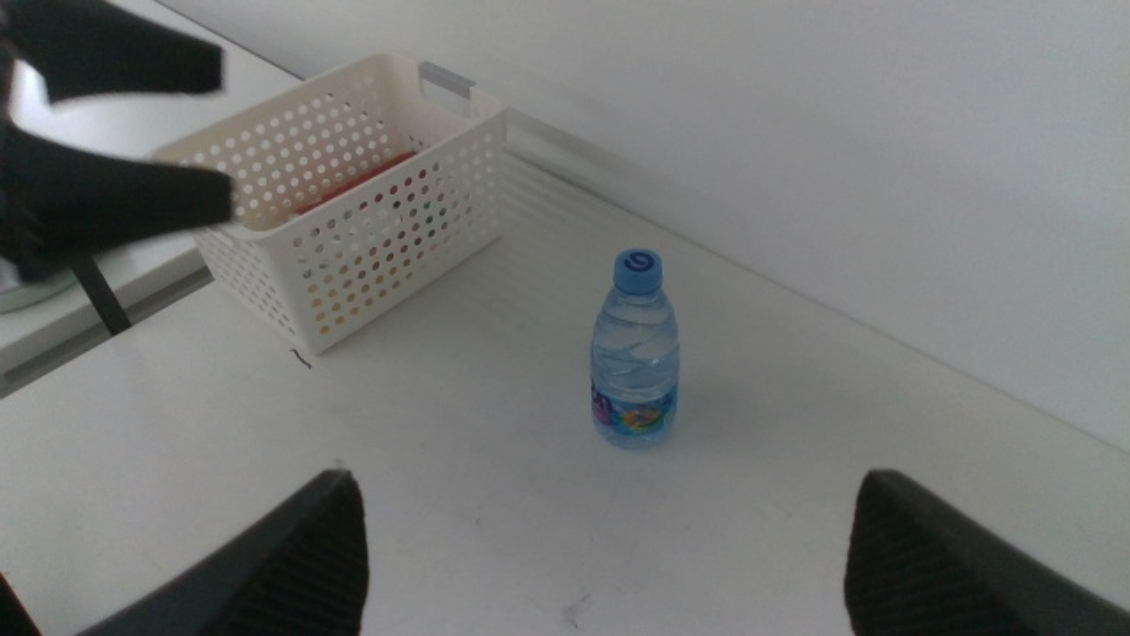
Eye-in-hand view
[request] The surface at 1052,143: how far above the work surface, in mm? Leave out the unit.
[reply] 237
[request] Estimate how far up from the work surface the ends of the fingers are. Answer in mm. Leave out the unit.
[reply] 404
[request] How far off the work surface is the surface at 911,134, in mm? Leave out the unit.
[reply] 210
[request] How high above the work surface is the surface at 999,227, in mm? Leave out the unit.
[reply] 165
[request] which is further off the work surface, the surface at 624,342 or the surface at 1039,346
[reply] surface at 624,342
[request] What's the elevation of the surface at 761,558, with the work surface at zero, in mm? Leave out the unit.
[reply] 0
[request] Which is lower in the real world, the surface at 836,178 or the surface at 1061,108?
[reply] surface at 836,178
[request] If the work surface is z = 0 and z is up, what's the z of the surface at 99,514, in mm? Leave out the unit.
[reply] 0
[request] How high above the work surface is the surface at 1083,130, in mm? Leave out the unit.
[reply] 252
